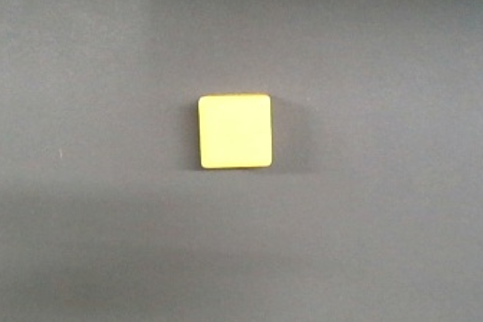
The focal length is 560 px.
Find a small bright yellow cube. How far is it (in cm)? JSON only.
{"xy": [235, 121], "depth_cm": 38.7}
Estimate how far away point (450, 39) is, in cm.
42.1
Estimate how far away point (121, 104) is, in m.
0.439
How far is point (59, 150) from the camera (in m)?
0.446
